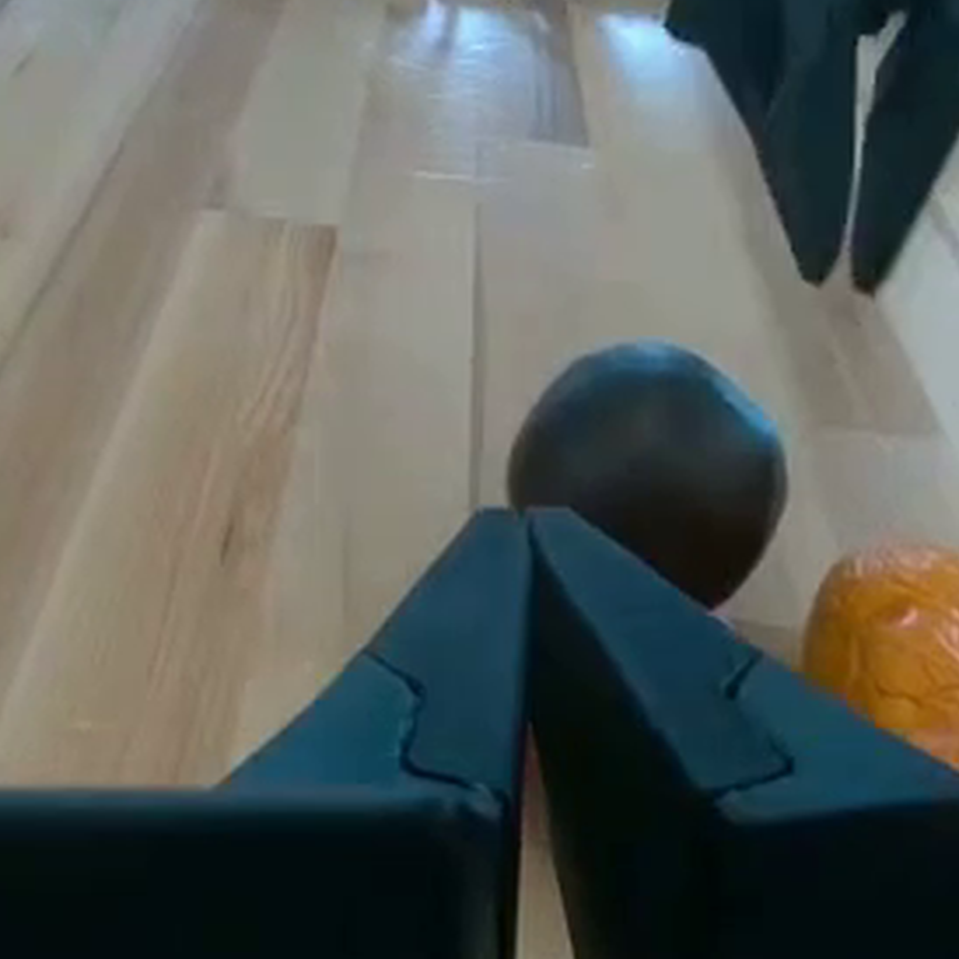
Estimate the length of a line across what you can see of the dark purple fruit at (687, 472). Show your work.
True span ~ 5.1 cm
Endpoints: (545, 397), (774, 518)
Span in pixels = sqrt((774 - 545)**2 + (518 - 397)**2) = 259 px
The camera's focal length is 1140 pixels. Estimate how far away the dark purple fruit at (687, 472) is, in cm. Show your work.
Distance from the camera = focal length * true span / span in pixels = 1140 * 5.1 / 259 = 22.4 cm
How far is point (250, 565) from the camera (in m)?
0.246
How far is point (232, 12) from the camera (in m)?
0.493
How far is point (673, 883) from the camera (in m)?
0.062
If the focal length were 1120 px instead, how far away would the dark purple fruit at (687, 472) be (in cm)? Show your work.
Distance from the camera = focal length * true span / span in pixels = 1120 * 5.1 / 259 = 22.1 cm
